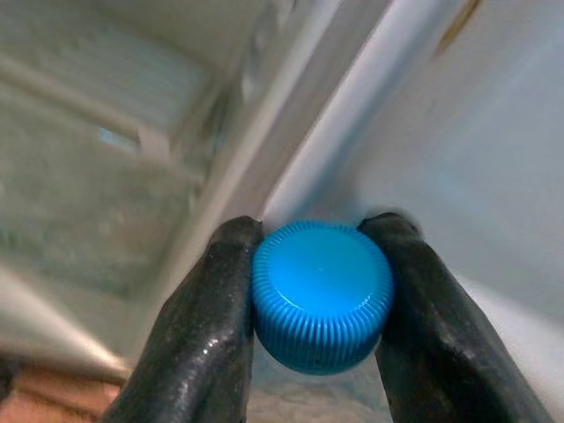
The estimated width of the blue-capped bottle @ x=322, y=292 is twenty-seven millimetres.
